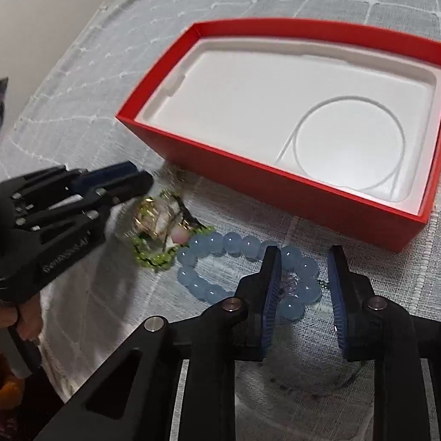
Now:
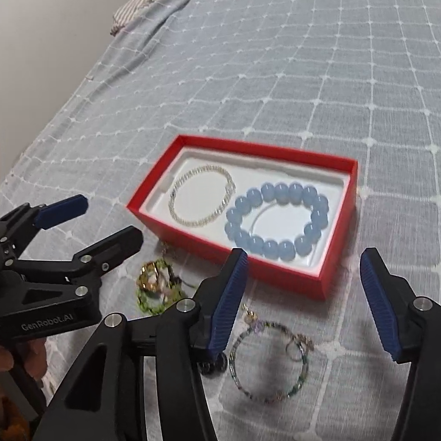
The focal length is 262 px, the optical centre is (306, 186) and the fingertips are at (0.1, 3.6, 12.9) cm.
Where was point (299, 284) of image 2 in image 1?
[376, 222]
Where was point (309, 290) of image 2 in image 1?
[390, 233]
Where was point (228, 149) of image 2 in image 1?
[261, 33]
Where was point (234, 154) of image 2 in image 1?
[269, 38]
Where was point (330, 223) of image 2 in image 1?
[422, 137]
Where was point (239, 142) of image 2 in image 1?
[277, 20]
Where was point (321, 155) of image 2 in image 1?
[402, 36]
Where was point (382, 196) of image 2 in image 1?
out of view
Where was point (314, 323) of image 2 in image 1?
[380, 287]
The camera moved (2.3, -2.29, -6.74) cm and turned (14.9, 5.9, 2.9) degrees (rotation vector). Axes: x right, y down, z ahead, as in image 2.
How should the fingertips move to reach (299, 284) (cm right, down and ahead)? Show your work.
Same point in image 1: (376, 222)
Lens distortion: small
Corrected for the turn = (376, 222) rotated by (-14.9, -5.9, -2.9) degrees = (355, 291)
Shift in x = 355 − 299 = 56 px
Pixels from centre = 355 − 306 = 49 px
Depth = (focal length × move right − pixels from centre × move ahead) ÷ shift = (262 × 2.3 − 49 × (-6.74)) ÷ 56 = (602.6 − (-330.26)) ÷ 56 = 932.86 ÷ 56 = 16.7 cm
Right of the camera ≈ -0.5 cm
Down from the camera ≈ 6.6 cm
Offset = (right, down, depth) − fingertips = (-0.5, 6.6, 16.7) − (0.1, 3.6, 12.9) = (-0.6, 3.0, 3.8) cm
Is that point where the fingertips would close? no
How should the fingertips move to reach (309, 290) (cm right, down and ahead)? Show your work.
Same point in image 1: (390, 233)
Lens distortion: small
Corrected for the turn = (390, 233) rotated by (-14.9, -5.9, -2.9) degrees = (371, 302)
Shift in x = 371 − 309 = 62 px
Pixels from centre = 371 − 306 = 65 px
Depth = (focal length × move right − pixels from centre × move ahead) ÷ shift = (262 × 2.3 − 65 × (-6.74)) ÷ 62 = (602.6 − (-438.1)) ÷ 62 = 1040.7 ÷ 62 = 16.8 cm
Right of the camera ≈ 0.2 cm
Down from the camera ≈ 7.1 cm
Offset = (right, down, depth) − fingertips = (0.2, 7.1, 16.8) − (0.1, 3.6, 12.9) = (0.1, 3.5, 3.9) cm
Is that point where the fingertips would close? no
